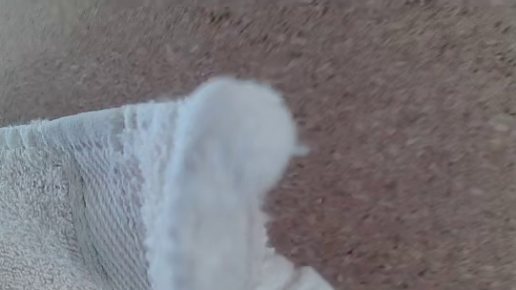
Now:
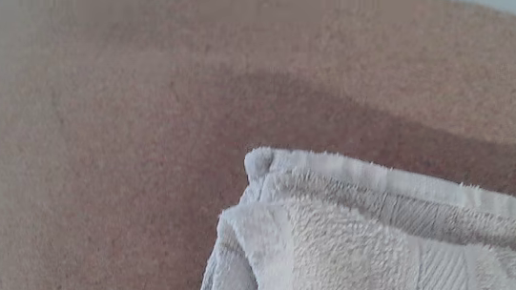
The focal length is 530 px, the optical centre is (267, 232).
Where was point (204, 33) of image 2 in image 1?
out of view
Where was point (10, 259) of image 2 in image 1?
out of view
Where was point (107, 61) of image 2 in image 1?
out of view
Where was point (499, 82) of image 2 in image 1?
out of view
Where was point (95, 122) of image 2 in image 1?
out of view
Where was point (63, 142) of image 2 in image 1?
out of view
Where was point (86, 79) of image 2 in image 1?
out of view
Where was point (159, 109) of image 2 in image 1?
out of view
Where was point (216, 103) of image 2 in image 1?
out of view
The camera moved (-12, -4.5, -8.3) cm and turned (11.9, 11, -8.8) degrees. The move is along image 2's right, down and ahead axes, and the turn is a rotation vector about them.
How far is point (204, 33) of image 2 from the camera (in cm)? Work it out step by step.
In image 1: out of view, so can't triangulate
Estimated depth ≈ 27.3 cm
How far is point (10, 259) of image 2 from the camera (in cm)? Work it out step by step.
In image 1: out of view, so can't triangulate
Estimated depth ≈ 27.9 cm
